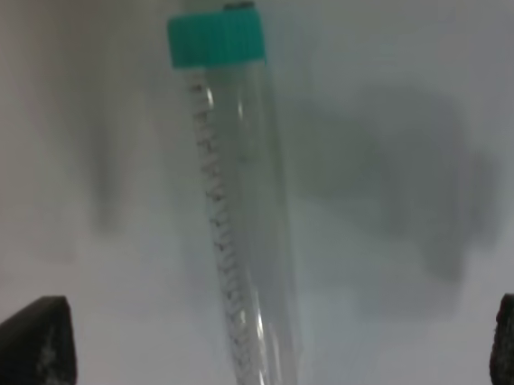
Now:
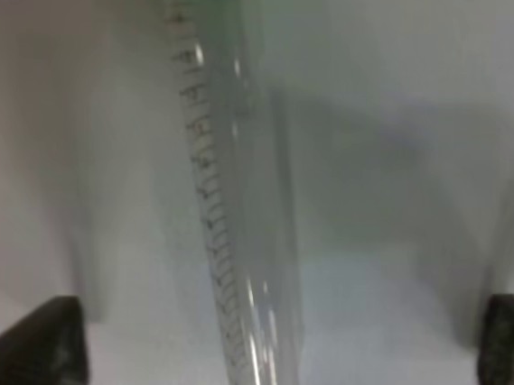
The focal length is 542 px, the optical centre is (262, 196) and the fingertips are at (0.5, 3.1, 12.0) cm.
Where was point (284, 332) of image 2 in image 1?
[285, 342]
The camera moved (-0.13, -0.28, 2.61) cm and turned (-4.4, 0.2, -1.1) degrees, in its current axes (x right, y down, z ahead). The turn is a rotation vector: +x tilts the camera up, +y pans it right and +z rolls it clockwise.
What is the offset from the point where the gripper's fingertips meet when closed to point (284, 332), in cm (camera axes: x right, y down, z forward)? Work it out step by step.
Same point in image 1: (285, 342)
Lens distortion: small
With the camera's turn undone = (285, 342) rotated by (4.4, -0.2, 1.1) degrees = (280, 299)
Parallax in y = 299 - 332 = -33 px
Pixels from centre = 299 - 196 = 103 px
Depth = (focal length * move down - pixels from centre * move ahead) / parallax = (542 * (-0.28) - 103 * 2.61) / (-33) = (-151.76 - 268.83) / (-33) = -420.59 / (-33) = 12.7 cm
Right of the camera = (x - centre x) * depth / focal length = (284 - 262) * 12.7 / 542 = 0.5 cm
Down from the camera = (y - centre y) * depth / focal length = (332 - 196) * 12.7 / 542 = 3.2 cm
Offset = (right, down, depth) - fingertips = (0.5, 3.2, 12.7) - (0.5, 3.1, 12.0) = (0.0, 0.1, 0.7) cm
Between the fingers? maybe
